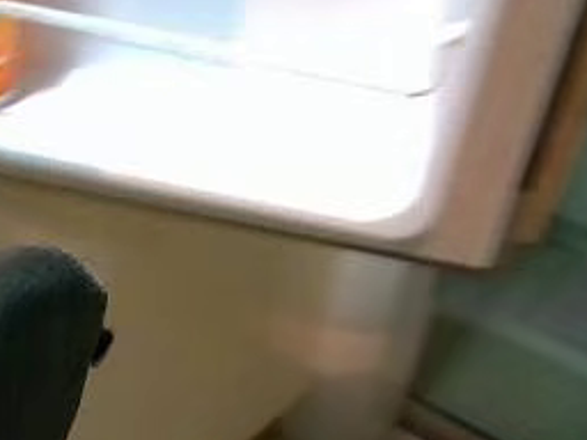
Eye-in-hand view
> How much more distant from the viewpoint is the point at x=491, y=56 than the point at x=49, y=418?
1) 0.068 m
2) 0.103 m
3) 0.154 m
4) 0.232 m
4
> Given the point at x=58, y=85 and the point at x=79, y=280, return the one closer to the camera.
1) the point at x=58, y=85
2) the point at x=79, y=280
2
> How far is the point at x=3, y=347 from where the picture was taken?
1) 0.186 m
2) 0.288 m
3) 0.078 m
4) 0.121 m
3
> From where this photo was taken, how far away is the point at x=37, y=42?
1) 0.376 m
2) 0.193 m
1
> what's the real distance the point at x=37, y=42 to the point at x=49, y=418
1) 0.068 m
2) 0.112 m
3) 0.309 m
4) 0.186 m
3
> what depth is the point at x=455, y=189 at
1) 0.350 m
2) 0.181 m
1
